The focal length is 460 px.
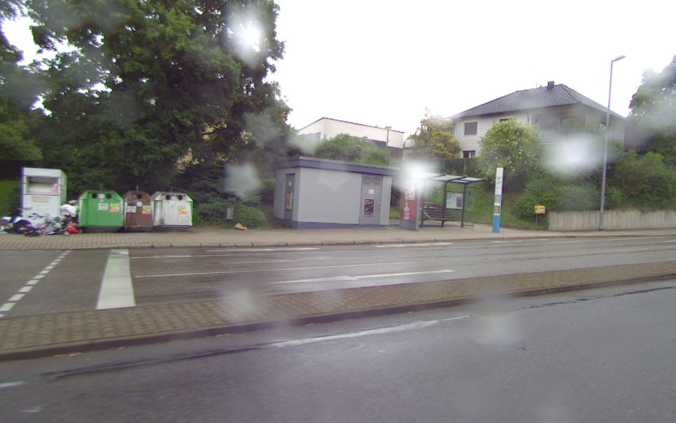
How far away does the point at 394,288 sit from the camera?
749cm

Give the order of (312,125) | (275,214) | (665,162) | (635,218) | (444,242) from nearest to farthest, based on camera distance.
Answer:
(444,242)
(275,214)
(635,218)
(665,162)
(312,125)

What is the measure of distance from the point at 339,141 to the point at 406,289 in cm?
3231

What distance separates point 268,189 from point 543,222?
1683 centimetres

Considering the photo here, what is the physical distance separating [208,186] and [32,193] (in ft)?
25.8

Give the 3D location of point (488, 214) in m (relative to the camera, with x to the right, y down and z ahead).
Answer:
(9.91, 0.19, 30.30)

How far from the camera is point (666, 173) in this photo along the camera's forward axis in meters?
33.4

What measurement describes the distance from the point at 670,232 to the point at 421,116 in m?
24.8

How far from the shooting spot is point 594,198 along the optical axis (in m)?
28.9

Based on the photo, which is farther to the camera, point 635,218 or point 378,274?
point 635,218

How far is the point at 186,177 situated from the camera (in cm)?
2455

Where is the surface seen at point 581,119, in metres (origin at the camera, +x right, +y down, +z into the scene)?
(21.52, -7.76, 40.47)

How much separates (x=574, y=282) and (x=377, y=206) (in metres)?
16.3

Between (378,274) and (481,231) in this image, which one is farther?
(481,231)

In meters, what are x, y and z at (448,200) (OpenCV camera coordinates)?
(6.38, -0.62, 26.55)

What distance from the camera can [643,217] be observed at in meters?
31.4

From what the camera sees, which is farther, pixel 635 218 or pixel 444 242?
pixel 635 218

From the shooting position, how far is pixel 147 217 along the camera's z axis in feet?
59.0

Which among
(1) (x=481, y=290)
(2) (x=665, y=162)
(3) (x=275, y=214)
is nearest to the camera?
(1) (x=481, y=290)

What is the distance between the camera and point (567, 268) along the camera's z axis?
33.7 ft

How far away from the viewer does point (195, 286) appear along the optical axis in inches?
308

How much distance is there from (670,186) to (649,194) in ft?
10.2

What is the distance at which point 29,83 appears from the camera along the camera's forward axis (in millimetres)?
18678
